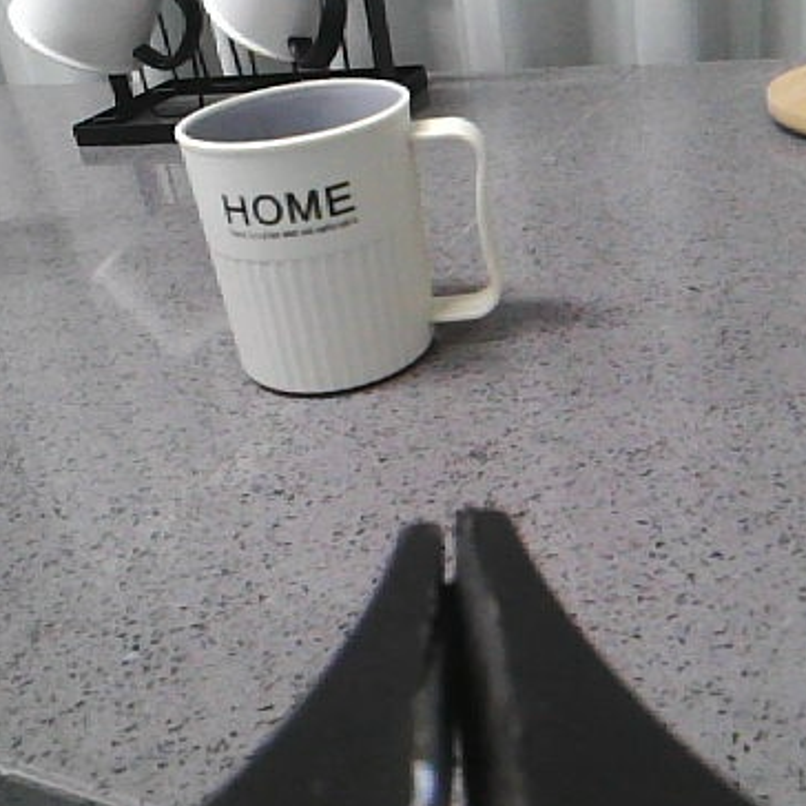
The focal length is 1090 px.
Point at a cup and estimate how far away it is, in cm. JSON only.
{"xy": [302, 169], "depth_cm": 34.9}
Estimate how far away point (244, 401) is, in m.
0.40
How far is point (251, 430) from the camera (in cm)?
37.9
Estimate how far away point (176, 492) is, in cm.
35.0
